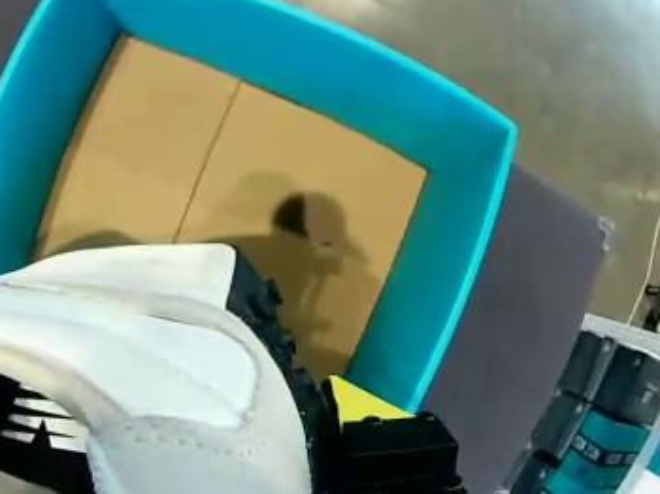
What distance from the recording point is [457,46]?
124.8cm

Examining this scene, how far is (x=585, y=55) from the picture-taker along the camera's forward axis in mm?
1396

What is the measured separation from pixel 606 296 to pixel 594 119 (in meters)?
0.792

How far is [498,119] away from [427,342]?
17.6 centimetres

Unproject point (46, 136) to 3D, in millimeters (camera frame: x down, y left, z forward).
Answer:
(-98, 253, 280)

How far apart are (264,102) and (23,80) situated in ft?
0.737

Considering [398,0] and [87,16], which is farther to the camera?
[398,0]

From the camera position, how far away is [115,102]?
33.1cm

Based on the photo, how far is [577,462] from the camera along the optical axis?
95.1 centimetres

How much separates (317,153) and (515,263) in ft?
0.889

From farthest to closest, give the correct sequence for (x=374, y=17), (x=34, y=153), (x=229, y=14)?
(x=374, y=17)
(x=34, y=153)
(x=229, y=14)

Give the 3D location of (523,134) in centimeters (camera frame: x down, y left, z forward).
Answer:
(-41.1, -73.4, 132.7)

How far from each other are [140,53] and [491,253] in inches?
17.32

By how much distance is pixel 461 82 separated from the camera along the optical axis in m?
1.258

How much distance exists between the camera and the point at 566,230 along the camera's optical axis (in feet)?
1.518

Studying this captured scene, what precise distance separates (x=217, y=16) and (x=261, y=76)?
0.087 metres

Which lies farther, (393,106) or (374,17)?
(374,17)

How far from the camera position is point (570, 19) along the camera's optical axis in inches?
54.08

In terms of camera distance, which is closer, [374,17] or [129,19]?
[129,19]

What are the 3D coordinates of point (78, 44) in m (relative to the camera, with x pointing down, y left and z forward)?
(-0.177, 0.216, 0.262)

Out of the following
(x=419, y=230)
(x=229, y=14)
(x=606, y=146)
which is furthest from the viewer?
(x=606, y=146)

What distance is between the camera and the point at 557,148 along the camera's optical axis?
4.493 feet

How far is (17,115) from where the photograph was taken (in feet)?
0.736
